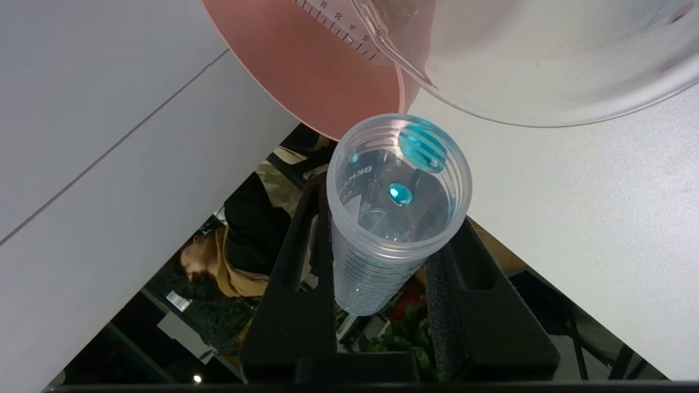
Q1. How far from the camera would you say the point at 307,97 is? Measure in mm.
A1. about 256 millimetres

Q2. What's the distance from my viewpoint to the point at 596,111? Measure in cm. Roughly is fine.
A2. about 7 centimetres

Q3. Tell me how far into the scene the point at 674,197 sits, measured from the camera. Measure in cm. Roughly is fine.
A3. about 20 centimetres

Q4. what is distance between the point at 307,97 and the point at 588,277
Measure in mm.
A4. about 291 millimetres

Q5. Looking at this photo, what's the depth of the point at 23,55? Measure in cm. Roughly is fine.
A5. about 22 centimetres

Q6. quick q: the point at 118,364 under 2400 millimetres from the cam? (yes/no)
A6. no

